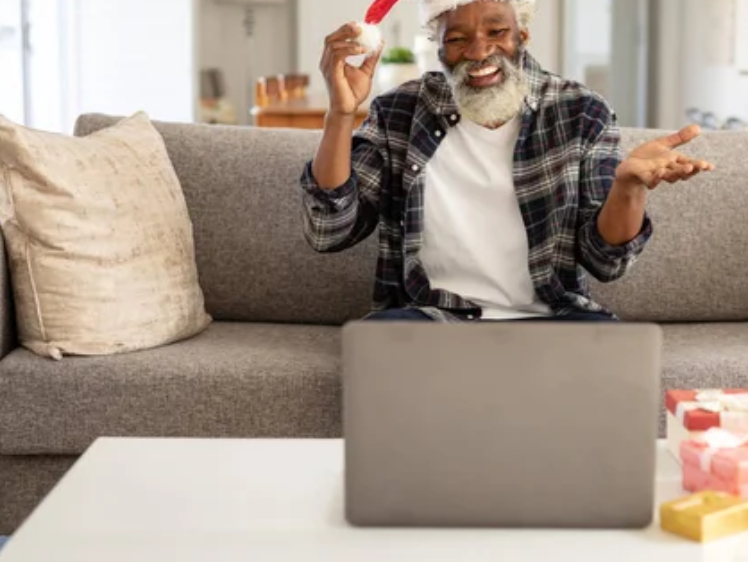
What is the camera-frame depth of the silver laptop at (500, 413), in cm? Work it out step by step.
Edge pixels: (343, 425), (659, 425)
True size across the view ≈ 32.1 cm
Size in pixels = 659 - 343 = 316 px
Focal length ≈ 1410 px
Distance from the camera = focal length · true size / size in pixels = 1410 · 32.1 / 316 = 143.2 cm
